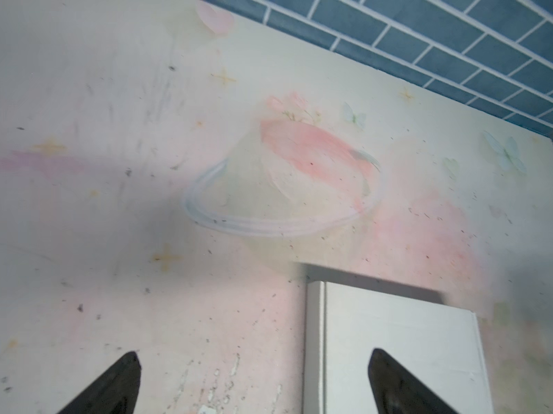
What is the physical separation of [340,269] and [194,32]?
33.4cm

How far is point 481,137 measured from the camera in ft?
1.673

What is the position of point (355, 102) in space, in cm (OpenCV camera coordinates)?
(12.0, -14.9, 39.0)

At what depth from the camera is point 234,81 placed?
30.5 centimetres

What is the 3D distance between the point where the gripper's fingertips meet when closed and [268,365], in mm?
138

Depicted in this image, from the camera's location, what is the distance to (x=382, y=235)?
315mm

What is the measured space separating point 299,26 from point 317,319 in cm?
42.2

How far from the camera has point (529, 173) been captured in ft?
1.764

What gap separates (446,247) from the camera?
356mm

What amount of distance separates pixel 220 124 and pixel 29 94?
0.581ft

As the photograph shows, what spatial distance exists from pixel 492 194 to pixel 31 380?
64.2 cm

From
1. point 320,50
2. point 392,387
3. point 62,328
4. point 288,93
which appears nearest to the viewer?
point 392,387

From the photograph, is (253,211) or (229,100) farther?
(229,100)

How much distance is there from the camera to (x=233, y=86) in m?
0.302

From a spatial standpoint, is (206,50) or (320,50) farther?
(320,50)

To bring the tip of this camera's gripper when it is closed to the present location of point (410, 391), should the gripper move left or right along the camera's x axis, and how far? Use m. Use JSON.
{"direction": "right", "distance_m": 0.051}

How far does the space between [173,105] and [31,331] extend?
228 mm

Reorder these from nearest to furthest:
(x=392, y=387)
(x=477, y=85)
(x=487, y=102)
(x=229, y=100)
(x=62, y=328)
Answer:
(x=392, y=387)
(x=62, y=328)
(x=229, y=100)
(x=477, y=85)
(x=487, y=102)

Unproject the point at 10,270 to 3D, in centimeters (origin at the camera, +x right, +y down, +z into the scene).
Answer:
(-19.9, 4.4, 15.0)

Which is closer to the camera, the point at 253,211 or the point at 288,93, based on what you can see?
the point at 253,211

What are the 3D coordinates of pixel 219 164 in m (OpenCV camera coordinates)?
(-0.065, -0.042, 0.254)

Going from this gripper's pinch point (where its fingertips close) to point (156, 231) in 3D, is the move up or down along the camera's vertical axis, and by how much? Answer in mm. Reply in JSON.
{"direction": "up", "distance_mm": 37}

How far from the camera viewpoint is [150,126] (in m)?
0.237

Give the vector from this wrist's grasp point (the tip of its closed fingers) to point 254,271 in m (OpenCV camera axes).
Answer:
(-0.012, 0.003, 0.138)

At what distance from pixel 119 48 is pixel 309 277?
0.316 m

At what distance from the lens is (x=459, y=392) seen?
24.6 cm

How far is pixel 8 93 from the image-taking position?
0.635 ft
